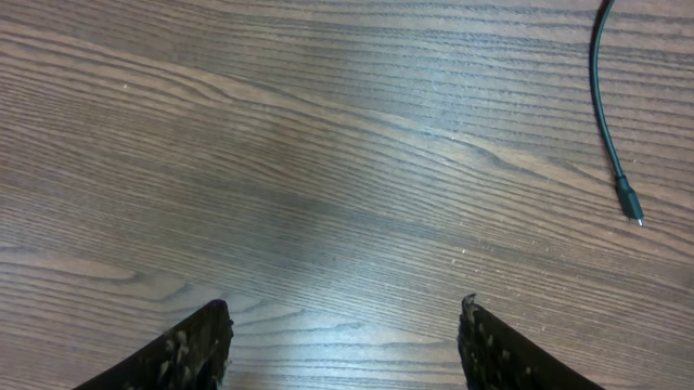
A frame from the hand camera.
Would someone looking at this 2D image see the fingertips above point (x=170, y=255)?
No.
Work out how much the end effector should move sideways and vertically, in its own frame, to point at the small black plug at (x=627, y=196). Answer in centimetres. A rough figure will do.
Move the gripper 21 centimetres to the right and 4 centimetres down.
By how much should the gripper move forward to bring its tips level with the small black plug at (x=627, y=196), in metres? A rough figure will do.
0.16 metres.
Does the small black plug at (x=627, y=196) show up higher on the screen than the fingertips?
Yes.
